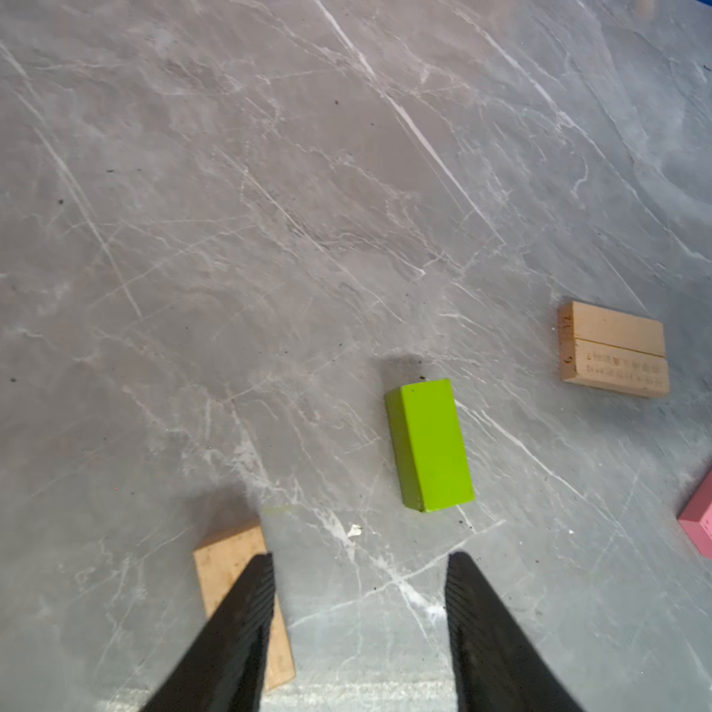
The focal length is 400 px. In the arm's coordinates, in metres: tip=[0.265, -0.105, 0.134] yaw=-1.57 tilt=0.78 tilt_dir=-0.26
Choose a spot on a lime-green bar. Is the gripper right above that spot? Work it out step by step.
Lime-green bar: at (429, 445)
Spot straight below the gripper: (296, 522)
Offset right in the image ≈ 0.063 m
Offset up in the image ≈ 0.036 m
Image right, in the arm's axes = (cos(yaw), sin(yaw)) = (cos(-1.57), sin(-1.57)) = (0.001, -1.000)
Image up, in the arm's axes = (-sin(yaw), cos(yaw)) = (1.000, 0.001)
Move = offset right · image right + offset up · image up = 0.063 · (0.001, -1.000) + 0.036 · (1.000, 0.001) = (0.036, -0.063) m
Goal = tip + move = (0.265, -0.105) + (0.036, -0.063) = (0.301, -0.168) m
Distance to move = √(0.036² + (-0.063)²) = 0.073 m
Lined up (within 0.02 m)? 0.073 ≥ 0.02, so no
